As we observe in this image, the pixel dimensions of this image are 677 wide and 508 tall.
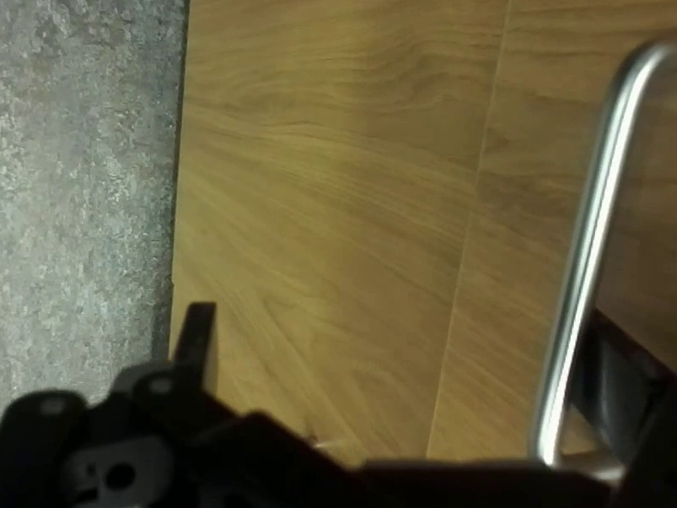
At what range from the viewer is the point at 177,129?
0.825 m

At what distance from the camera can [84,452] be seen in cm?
10.3

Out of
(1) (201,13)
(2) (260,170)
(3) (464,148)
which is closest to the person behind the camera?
(3) (464,148)

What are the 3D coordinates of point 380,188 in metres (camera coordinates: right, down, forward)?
(0.022, -0.035, 0.335)

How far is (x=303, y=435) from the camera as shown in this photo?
431 millimetres

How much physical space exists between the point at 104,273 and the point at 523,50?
728mm

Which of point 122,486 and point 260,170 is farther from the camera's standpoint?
point 260,170

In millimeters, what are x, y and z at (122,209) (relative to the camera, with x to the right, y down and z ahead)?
(-298, -61, 824)

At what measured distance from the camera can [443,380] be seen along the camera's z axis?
0.947 feet

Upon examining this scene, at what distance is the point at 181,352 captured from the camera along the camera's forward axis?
0.419 feet

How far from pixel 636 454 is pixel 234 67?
1.675 feet

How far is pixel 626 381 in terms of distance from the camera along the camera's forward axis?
13.6cm

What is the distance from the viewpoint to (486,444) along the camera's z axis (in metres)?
0.261

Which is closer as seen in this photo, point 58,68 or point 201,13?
point 201,13

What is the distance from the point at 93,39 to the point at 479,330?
0.677m

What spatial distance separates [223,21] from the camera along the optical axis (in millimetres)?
579

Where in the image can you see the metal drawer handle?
(596,211)

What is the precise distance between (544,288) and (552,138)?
0.052 meters
